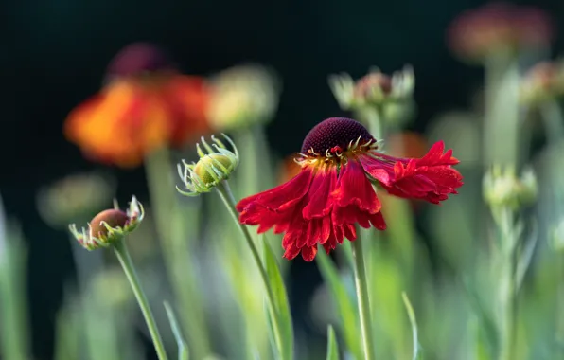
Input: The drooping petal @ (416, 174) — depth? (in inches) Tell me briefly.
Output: The distance from the camera to the drooping petal @ (416, 174) is 10.6 in.
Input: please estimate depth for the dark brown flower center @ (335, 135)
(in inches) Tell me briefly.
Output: The dark brown flower center @ (335, 135) is at a depth of 11.3 in.
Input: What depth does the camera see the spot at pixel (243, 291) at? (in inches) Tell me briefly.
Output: The distance from the camera to the spot at pixel (243, 291) is 16.6 in.
